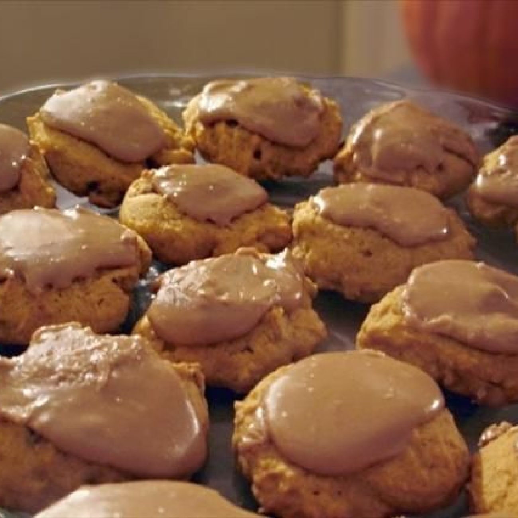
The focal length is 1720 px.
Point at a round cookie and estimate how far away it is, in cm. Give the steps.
Location: (234, 317)
Edge pixels: (136, 324), (315, 312)
Size in the image = √((315 − 136)² + (324 − 312)²) = 179 px
Real size ≈ 5.5 cm
Distance = focal length × real size / size in the image = 1720 × 5.5 / 179 = 52.8 cm
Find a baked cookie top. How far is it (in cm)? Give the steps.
Location: (345, 410)
Edge pixels: (243, 438), (442, 395)
Size in the image = √((442 − 243)² + (438 − 395)²) = 204 px
Real size ≈ 5.7 cm
Distance = focal length × real size / size in the image = 1720 × 5.7 / 204 = 48.1 cm
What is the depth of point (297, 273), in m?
0.550
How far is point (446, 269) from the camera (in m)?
0.546
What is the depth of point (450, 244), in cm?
58.2
